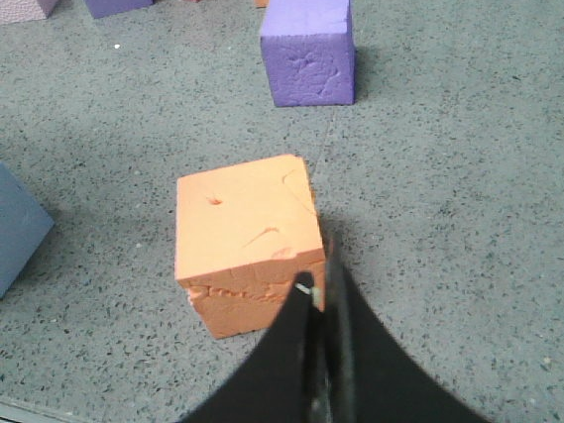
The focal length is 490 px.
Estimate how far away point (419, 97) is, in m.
0.351
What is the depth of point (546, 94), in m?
0.338
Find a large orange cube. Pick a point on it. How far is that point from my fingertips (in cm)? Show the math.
Where the fingertips would meet: pixel (326, 307), depth ≈ 11.7 cm
Large orange cube: pixel (248, 225), depth ≈ 21.7 cm
Ahead = object depth - fingertip depth = 21.7 - 11.7 = 10.0 cm
Right of the fingertips ≈ -3.2 cm
Down from the fingertips ≈ -0.9 cm
Distance = sqrt(ahead^2 + right^2 + down^2) = sqrt(10.0^2 + (-3.2)^2 + (-0.9)^2) = 10.5 cm
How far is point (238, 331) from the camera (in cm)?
24.3
